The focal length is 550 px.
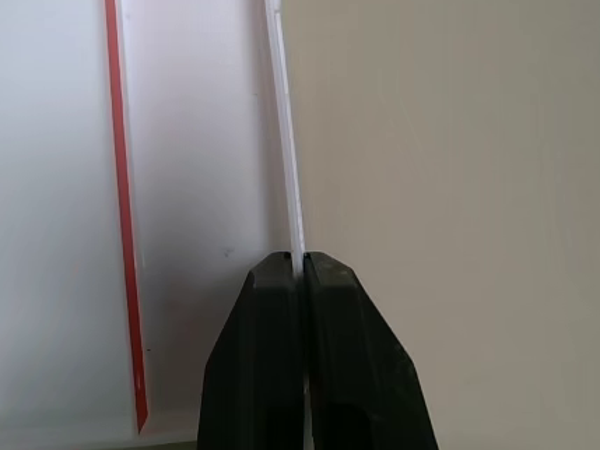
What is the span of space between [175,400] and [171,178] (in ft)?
0.158

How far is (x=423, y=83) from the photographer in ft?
0.451

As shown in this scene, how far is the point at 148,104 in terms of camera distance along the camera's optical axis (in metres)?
0.125

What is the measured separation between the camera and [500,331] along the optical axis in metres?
0.127

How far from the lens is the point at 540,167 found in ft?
0.453

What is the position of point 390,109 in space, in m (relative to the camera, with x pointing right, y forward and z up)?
(0.021, 0.135, 0.027)

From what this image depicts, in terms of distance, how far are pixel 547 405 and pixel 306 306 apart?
0.064 m

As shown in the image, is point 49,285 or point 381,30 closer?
point 49,285

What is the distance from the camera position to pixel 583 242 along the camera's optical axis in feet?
0.441

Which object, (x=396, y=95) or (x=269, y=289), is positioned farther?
(x=396, y=95)

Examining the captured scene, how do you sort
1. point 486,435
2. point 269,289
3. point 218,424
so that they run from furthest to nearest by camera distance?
1. point 486,435
2. point 269,289
3. point 218,424

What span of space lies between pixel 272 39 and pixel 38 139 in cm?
5.8

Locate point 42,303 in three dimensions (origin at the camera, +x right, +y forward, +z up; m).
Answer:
(-0.054, 0.111, -0.016)

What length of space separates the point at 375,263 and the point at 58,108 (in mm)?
79

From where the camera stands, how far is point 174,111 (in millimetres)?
126

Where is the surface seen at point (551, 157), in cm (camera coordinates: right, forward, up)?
(6.0, 13.9, 1.6)

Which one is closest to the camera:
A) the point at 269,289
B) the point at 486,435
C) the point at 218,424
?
the point at 218,424

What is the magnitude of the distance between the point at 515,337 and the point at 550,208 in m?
0.032

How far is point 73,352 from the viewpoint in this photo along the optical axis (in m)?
0.110

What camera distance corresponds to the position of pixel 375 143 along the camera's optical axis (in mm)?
132

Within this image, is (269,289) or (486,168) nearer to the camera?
(269,289)

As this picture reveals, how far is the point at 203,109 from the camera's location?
12.7 centimetres
